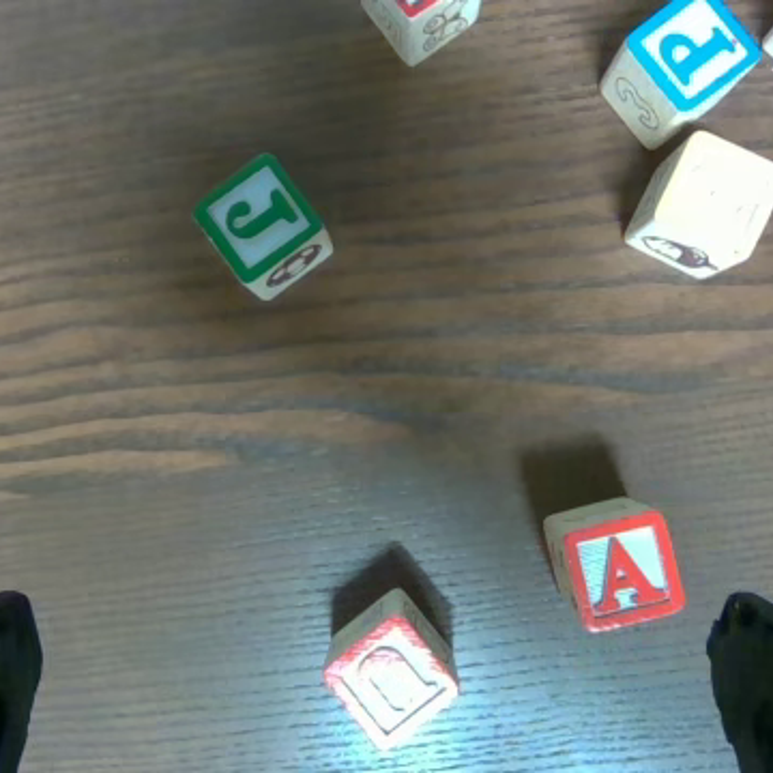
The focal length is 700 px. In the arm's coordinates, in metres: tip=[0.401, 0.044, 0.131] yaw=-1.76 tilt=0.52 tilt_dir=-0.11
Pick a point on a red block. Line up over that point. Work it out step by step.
Red block: pixel (391, 666)
Spot straight below the gripper: (380, 517)
Offset right in the image ~ 0.003 m
Offset up in the image ~ -0.039 m
Image right, in the arm's axes = (cos(yaw), sin(yaw)) = (cos(-1.76), sin(-1.76)) = (-0.188, -0.982)
Image up, in the arm's axes = (-sin(yaw), cos(yaw)) = (0.982, -0.188)
Move = offset right * image right + offset up * image up = 0.003 * (-0.188, -0.982) + (-0.039) * (0.982, -0.188) = (-0.039, 0.004) m
Target = tip + move = (0.401, 0.044) + (-0.039, 0.004) = (0.362, 0.048) m
Distance to move = sqrt((-0.039)**2 + 0.004**2) = 0.039 m
Already lined up (within 0.02 m)? 0.039 >= 0.02, so no
